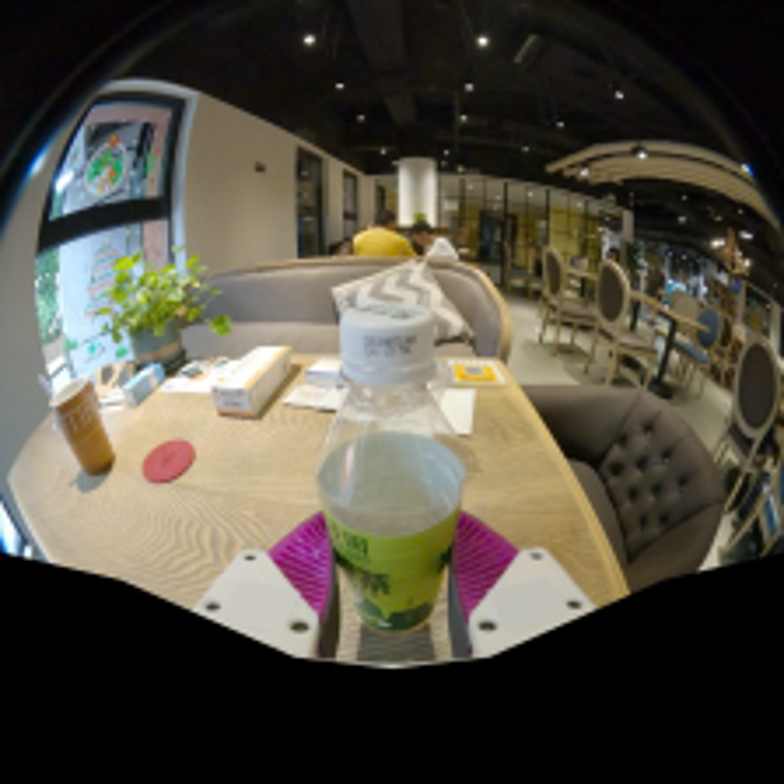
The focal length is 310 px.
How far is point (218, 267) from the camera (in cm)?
190.4
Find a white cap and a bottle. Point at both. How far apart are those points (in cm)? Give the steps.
White cap: at (386, 344), depth ~ 8.1 cm
Bottle: at (390, 477), depth ~ 8.8 cm
Difference in the image plane ~ 3.8 cm
Depth difference = 8.8 - 8.1 = 0.7 cm
Straight-line distance = sqrt(difference in the image plane**2 + depth difference**2) = sqrt(3.8**2 + 0.7**2) = 3.9 cm
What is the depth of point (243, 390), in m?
0.395
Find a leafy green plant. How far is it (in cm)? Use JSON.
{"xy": [148, 299], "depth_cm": 45.2}
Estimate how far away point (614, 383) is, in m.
2.080
